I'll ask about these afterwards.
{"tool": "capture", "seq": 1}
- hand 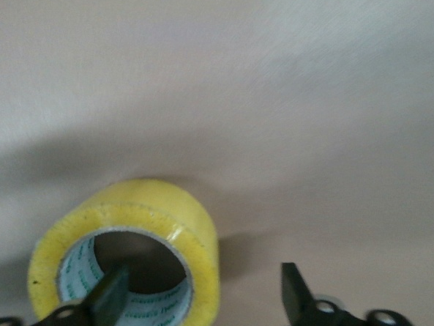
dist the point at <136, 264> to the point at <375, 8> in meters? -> ~0.234 m
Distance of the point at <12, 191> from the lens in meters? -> ~0.198 m
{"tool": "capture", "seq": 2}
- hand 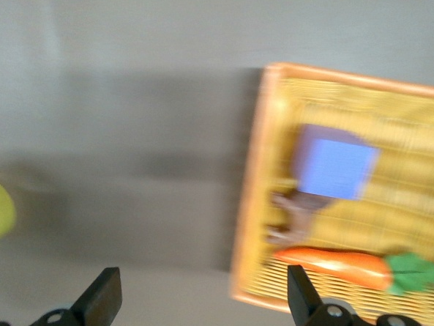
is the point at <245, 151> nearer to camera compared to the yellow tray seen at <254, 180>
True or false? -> false
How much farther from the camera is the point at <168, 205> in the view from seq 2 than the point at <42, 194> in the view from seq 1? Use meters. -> 0.195 m
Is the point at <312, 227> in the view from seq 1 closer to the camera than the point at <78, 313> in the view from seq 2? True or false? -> false
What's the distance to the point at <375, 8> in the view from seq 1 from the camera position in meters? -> ~0.175 m
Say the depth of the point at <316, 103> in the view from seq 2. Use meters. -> ~0.326 m
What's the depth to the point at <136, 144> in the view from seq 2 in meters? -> ~0.376 m
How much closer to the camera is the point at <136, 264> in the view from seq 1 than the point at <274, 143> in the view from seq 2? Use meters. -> 0.131 m
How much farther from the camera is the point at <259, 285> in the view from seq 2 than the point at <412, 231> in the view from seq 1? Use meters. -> 0.154 m
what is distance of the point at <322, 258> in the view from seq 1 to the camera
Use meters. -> ~0.208 m
